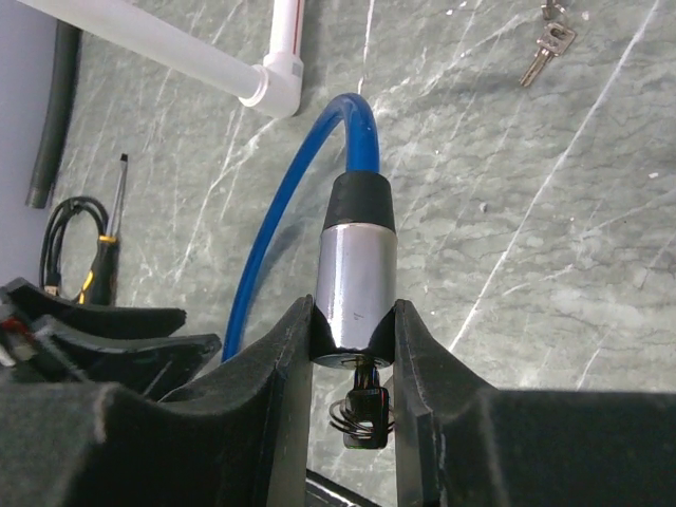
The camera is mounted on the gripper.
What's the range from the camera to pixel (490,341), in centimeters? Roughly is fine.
29 centimeters
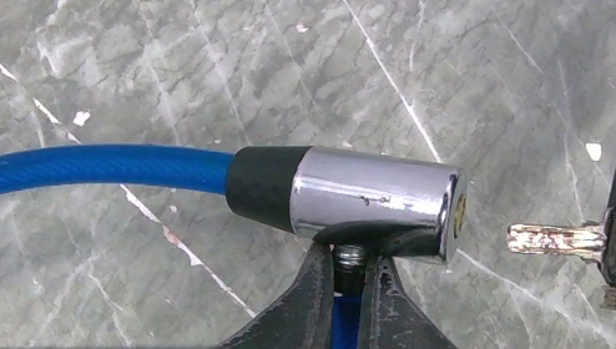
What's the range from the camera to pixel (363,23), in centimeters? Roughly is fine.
28 centimeters
